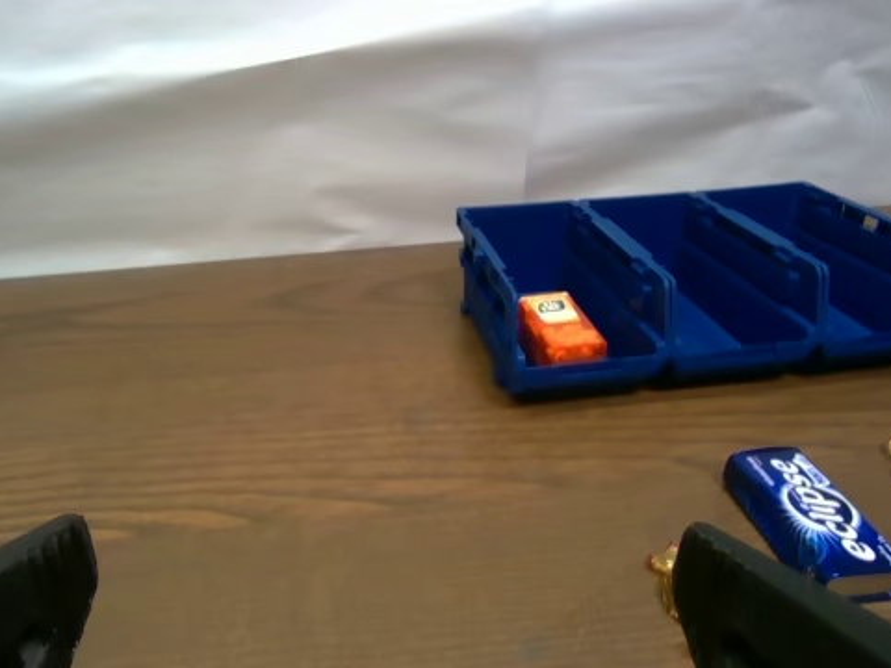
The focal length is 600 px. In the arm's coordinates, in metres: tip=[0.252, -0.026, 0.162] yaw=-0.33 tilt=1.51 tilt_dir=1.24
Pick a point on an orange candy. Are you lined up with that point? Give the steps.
Orange candy: pixel (561, 329)
Spot straight below the gripper: below the image
Offset right in the image ≈ 0.100 m
Offset up in the image ≈ 0.281 m
Image right, in the arm's axes = (cos(yaw), sin(yaw)) = (cos(-0.33), sin(-0.33)) = (0.946, -0.324)
Image up, in the arm's axes = (-sin(yaw), cos(yaw)) = (0.324, 0.946)
Move = offset right × image right + offset up × image up = 0.100 × (0.946, -0.324) + 0.281 × (0.324, 0.946) = (0.186, 0.233) m
Target = tip + move = (0.252, -0.026) + (0.186, 0.233) = (0.438, 0.207) m
Length of the move = √(0.186² + 0.233²) = 0.298 m
Lined up (within 0.02 m)? 0.298 ≥ 0.02, so no
